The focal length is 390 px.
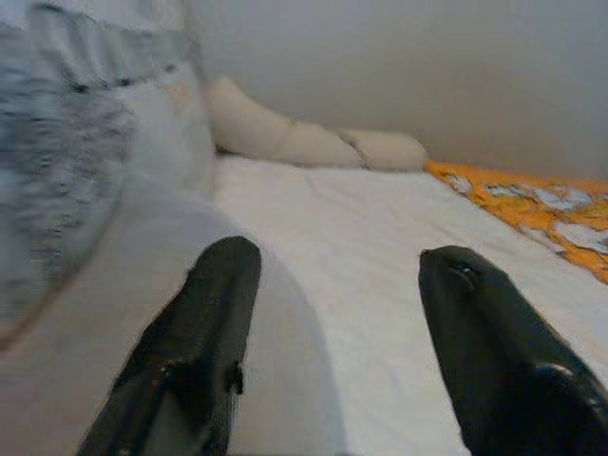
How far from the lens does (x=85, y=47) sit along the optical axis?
318 mm

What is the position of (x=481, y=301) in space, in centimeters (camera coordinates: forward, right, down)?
(7.2, 3.2, 1.3)

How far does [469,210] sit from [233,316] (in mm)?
1005

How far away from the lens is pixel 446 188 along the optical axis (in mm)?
1120

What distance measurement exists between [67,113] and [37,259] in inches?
4.62

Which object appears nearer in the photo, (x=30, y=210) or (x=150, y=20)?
(x=30, y=210)

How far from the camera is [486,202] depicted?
103.3 centimetres

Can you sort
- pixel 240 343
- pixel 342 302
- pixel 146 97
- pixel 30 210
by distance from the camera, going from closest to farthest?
1. pixel 240 343
2. pixel 30 210
3. pixel 146 97
4. pixel 342 302

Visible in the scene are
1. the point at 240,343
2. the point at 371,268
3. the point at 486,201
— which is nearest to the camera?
the point at 240,343

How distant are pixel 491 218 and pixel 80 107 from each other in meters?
0.914

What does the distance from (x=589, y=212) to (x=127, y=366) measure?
1273mm

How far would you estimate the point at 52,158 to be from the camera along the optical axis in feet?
0.737

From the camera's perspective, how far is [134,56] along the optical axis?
1.484ft

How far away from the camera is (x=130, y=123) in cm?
36.9

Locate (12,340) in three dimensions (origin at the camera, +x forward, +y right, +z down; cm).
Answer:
(17.0, -13.1, 4.9)

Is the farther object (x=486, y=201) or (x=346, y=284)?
(x=486, y=201)

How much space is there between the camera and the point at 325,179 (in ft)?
3.438

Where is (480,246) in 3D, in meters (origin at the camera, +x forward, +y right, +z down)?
(0.807, 0.353, 0.036)

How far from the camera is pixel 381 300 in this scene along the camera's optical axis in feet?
1.886

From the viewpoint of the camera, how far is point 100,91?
32.1 centimetres

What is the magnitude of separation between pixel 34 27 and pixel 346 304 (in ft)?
1.464

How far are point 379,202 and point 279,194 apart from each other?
243 mm
